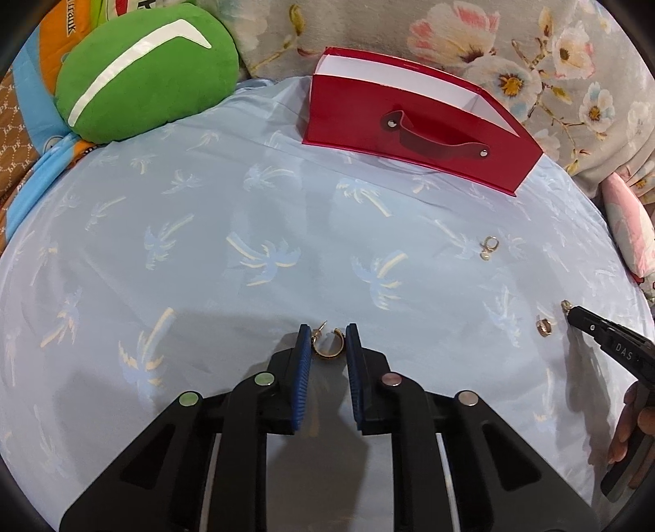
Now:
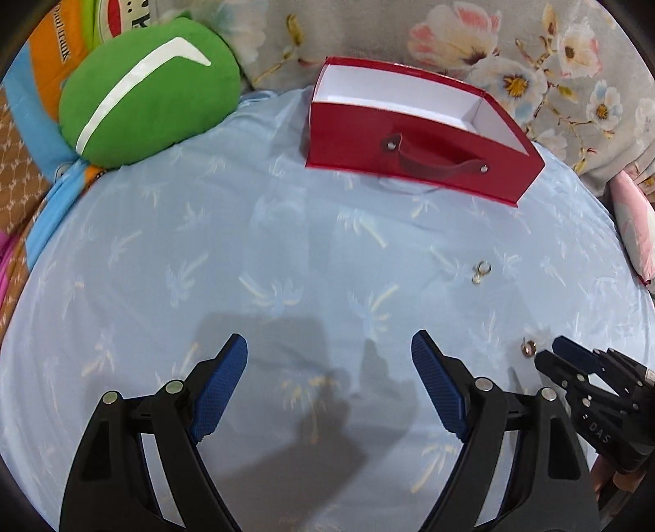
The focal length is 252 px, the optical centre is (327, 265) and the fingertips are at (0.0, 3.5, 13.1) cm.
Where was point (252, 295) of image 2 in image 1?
[241, 256]
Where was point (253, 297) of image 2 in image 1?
[241, 258]
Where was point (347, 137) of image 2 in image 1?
[347, 113]
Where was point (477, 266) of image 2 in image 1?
[484, 242]
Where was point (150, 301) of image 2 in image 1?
[124, 263]
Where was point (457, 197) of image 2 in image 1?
[457, 181]
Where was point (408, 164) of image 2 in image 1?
[409, 140]
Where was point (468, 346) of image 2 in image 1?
[484, 319]
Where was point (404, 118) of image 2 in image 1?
[406, 96]
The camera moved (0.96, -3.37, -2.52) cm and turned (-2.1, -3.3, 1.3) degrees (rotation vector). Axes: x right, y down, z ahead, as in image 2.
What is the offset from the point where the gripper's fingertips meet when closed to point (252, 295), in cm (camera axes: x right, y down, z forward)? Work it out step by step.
Match in image 1: (241, 256)
Lens distortion: small
Corrected for the turn = (241, 256) rotated by (2.1, 3.3, -1.3) degrees = (256, 249)
Parallax in y = 249 - 295 = -46 px
Pixels from centre = 249 - 265 = -16 px
Depth = (focal length * move down - pixels from centre * move ahead) / parallax = (252 * (-3.37) - (-16) * (-2.52)) / (-46) = (-849.24 - 40.32) / (-46) = -889.56 / (-46) = 19.3 cm
Right of the camera ≈ -5.9 cm
Down from the camera ≈ 2.3 cm
Offset = (right, down, depth) - fingertips = (-5.9, 2.3, 19.3) - (0.0, 3.5, 13.1) = (-5.9, -1.2, 6.2) cm
Is that point where the fingertips would close? no
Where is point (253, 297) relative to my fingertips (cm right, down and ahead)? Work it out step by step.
Match in image 1: (241, 258)
Lens distortion: small
Corrected for the turn = (241, 258) rotated by (2.1, 3.3, -1.3) degrees = (257, 251)
Parallax in y = 251 - 297 = -46 px
Pixels from centre = 251 - 265 = -14 px
Depth = (focal length * move down - pixels from centre * move ahead) / parallax = (252 * (-3.37) - (-14) * (-2.52)) / (-46) = (-849.24 - 35.28) / (-46) = -884.52 / (-46) = 19.2 cm
Right of the camera ≈ -5.9 cm
Down from the camera ≈ 2.5 cm
Offset = (right, down, depth) - fingertips = (-5.9, 2.5, 19.2) - (0.0, 3.5, 13.1) = (-5.9, -1.0, 6.1) cm
Is that point where the fingertips would close? no
